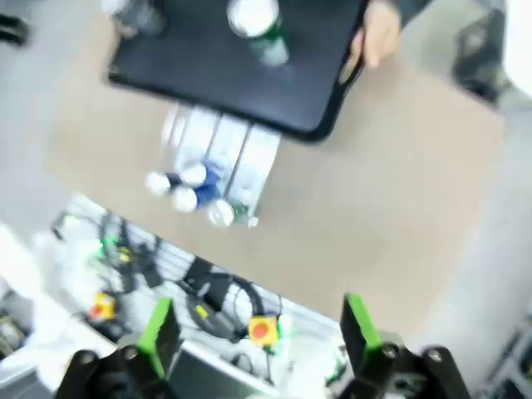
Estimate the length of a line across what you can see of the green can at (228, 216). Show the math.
Actual span: about 4.8 cm
Opposite edges: (228, 199), (228, 226)
Span in pixels = 226 - 199 = 27 px
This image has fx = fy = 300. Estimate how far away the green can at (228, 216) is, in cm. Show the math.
Depth = focal length * actual span / span in pixels = 300 * 4.8 / 27 = 53.3 cm
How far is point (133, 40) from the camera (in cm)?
44.2
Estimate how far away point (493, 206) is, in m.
1.336
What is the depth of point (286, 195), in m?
0.654
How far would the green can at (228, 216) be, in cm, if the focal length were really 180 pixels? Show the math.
Depth = focal length * actual span / span in pixels = 180 * 4.8 / 27 = 32.0 cm
